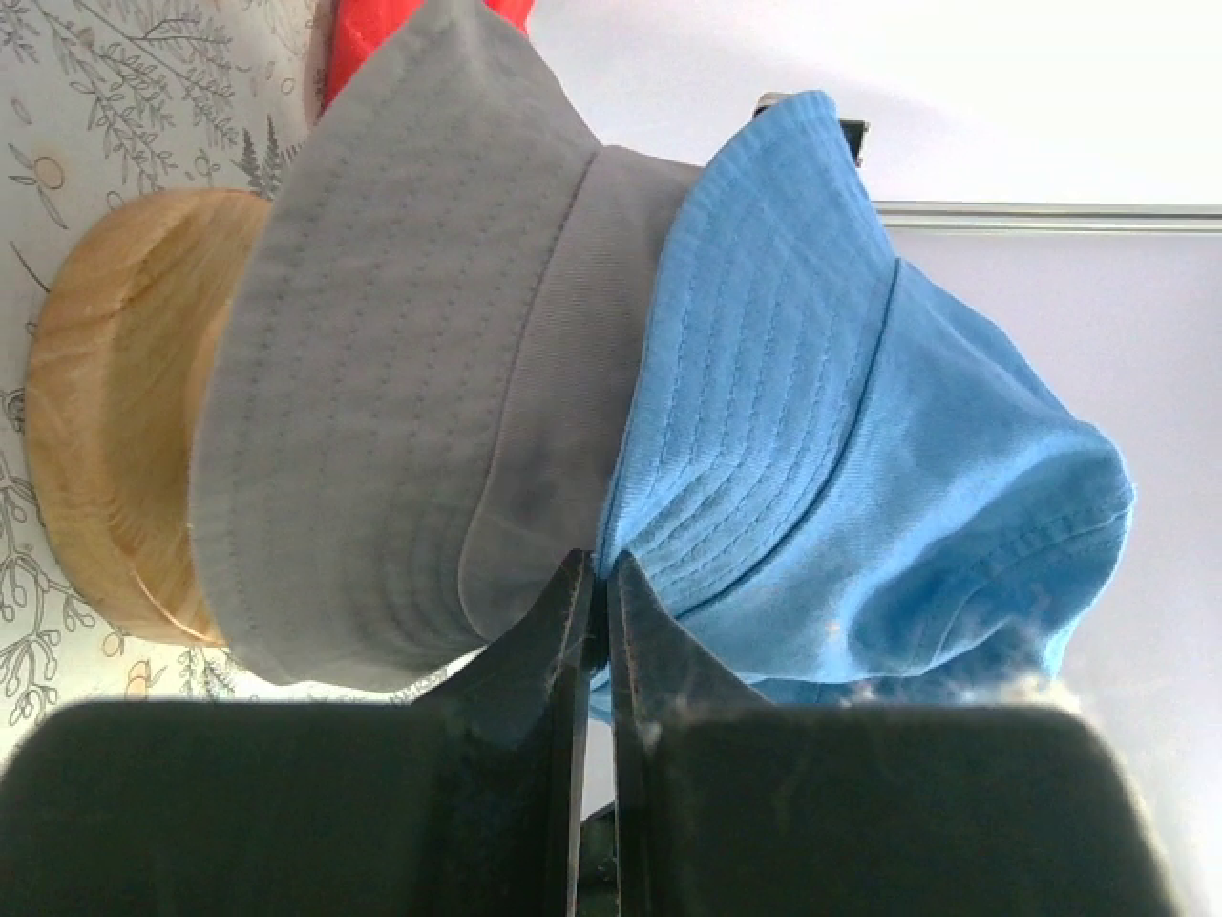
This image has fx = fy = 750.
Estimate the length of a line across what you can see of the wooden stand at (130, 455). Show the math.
Real span ≈ 12.7 cm
Endpoints: (113, 622), (158, 193)
Apparent span = √((158 - 113)² + (622 - 193)²) = 431 px
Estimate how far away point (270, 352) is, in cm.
14.4
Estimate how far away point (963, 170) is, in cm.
93.2
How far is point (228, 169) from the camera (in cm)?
26.5
